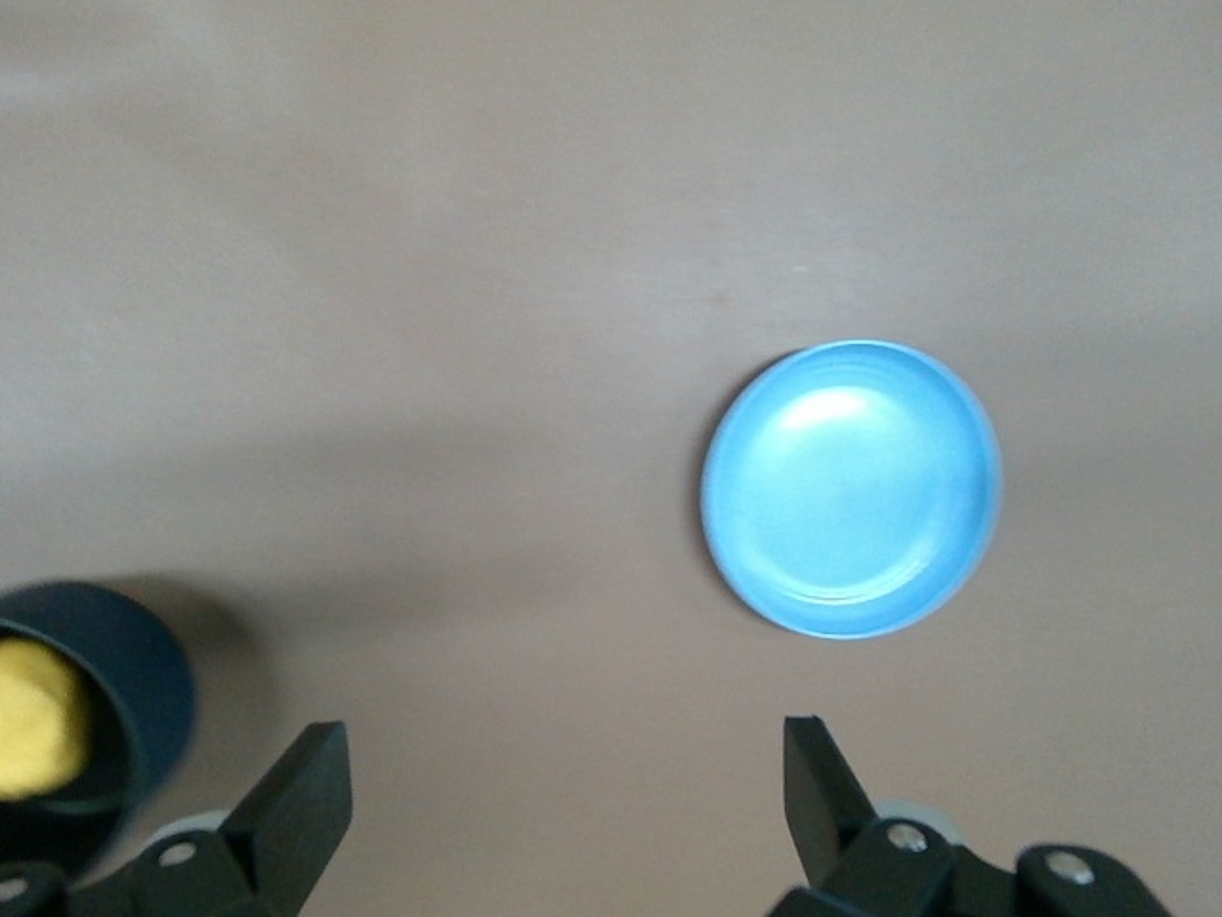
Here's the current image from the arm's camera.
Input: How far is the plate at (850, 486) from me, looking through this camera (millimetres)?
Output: about 494 millimetres
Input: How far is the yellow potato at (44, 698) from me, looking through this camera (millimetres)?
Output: about 420 millimetres
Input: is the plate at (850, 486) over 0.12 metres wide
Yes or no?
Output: yes
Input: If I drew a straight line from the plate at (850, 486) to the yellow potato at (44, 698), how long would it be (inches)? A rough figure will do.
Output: about 20 inches
